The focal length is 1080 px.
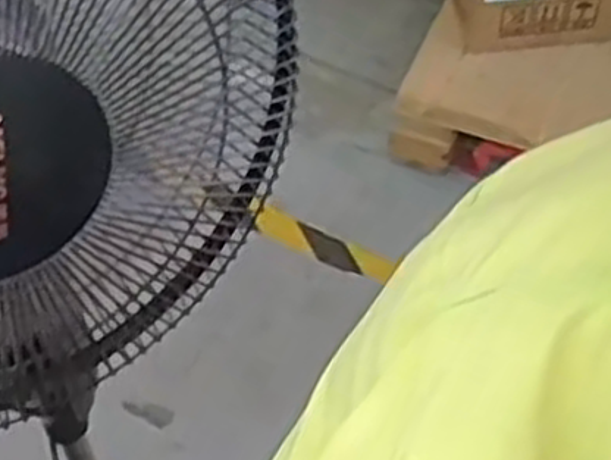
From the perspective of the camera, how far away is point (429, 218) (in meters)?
1.569

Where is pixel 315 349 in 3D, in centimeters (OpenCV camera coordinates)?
(1.3, 16.3, 149.9)

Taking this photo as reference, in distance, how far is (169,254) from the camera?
1.929 feet

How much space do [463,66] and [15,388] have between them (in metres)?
1.103

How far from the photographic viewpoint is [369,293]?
1524 millimetres

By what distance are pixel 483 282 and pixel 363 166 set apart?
1.321 meters

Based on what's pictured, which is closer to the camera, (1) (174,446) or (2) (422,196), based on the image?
(1) (174,446)

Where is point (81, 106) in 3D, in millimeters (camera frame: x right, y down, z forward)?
(-94, -52, 447)

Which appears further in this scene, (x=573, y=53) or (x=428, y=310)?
(x=573, y=53)

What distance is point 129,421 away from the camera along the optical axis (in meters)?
1.331

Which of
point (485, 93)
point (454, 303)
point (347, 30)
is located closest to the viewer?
point (454, 303)

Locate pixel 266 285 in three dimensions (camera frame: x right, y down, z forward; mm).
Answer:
(-53, 74, 1463)

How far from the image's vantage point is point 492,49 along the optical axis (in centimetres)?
157.3

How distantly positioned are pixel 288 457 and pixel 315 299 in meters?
1.138

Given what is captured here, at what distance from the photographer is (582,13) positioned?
152.8 centimetres

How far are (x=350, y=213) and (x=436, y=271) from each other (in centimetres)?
133.5

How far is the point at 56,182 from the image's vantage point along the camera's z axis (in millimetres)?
474

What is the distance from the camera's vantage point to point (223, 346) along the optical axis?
1466 millimetres

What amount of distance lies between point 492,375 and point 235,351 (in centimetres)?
127.5

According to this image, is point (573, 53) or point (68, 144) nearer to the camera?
point (68, 144)

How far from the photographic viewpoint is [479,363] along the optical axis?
218 mm

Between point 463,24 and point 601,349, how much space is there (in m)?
1.395

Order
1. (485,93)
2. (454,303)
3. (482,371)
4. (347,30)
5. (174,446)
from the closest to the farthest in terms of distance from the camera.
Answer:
(482,371), (454,303), (174,446), (485,93), (347,30)
